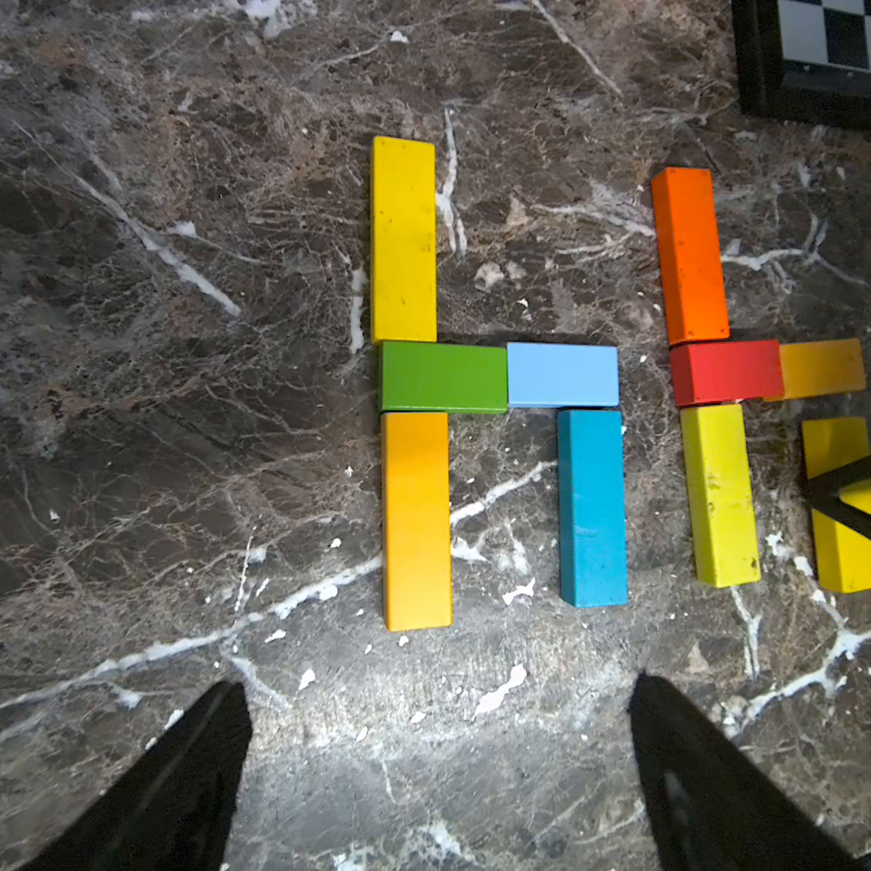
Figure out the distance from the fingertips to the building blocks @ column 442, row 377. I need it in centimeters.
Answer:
About 14.9 cm.
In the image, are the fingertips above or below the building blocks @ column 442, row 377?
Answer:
Below.
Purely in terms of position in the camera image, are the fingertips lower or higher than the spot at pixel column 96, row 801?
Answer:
Higher.
